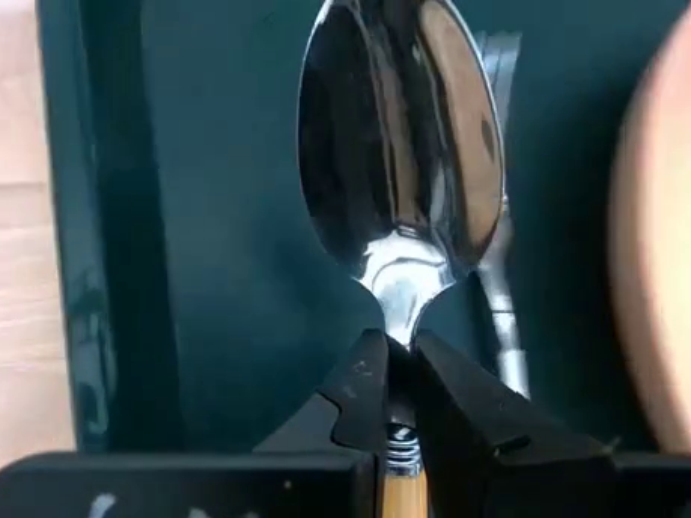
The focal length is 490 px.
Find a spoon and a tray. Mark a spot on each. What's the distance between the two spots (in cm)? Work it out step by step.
Spoon: at (399, 134), depth ≈ 10.2 cm
Tray: at (216, 307), depth ≈ 13.5 cm
Gap across the image ≈ 6.1 cm
Depth gap = 13.5 - 10.2 = 3.3 cm
Total distance = sqrt(gap across the image^2 + depth gap^2) = sqrt(6.1^2 + 3.3^2) = 6.9 cm
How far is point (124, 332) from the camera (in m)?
0.127
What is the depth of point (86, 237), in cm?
12.7
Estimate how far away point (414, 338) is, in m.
0.101
